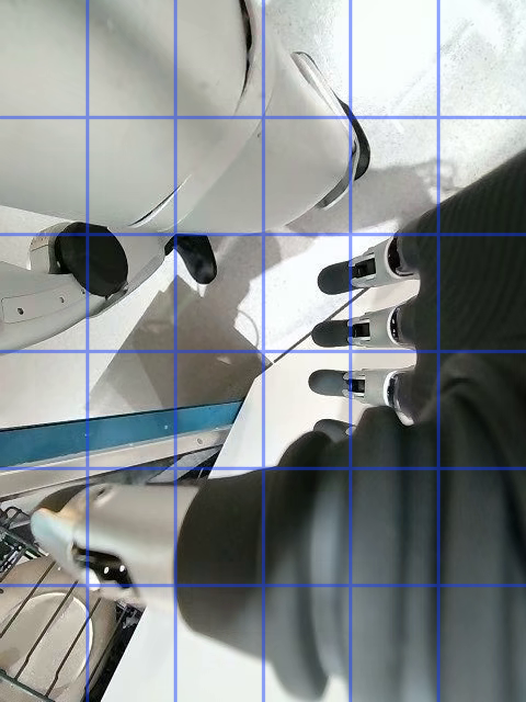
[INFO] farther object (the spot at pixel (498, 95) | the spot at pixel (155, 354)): spot at pixel (155, 354)
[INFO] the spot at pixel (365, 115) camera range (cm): 55.3
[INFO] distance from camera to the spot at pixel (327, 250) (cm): 63.1
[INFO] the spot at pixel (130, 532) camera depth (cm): 8.3
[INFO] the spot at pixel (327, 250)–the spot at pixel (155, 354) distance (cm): 48.7
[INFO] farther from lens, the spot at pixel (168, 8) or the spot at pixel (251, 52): spot at pixel (251, 52)
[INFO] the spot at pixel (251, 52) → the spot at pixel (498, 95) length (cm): 53.9
